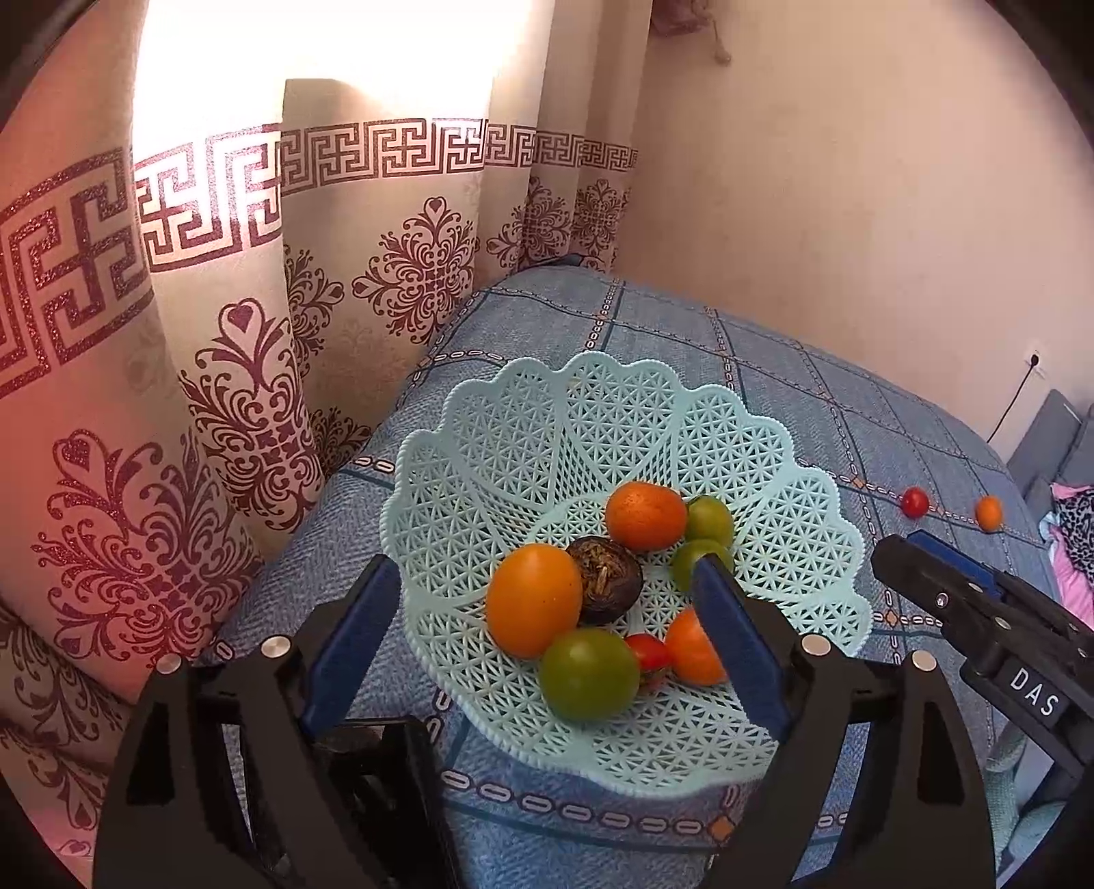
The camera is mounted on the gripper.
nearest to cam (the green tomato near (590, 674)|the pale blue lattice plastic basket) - The green tomato.
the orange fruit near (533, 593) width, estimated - 3 cm.
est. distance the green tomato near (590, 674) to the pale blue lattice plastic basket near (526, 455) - 13 cm.
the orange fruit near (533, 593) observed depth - 14 cm.
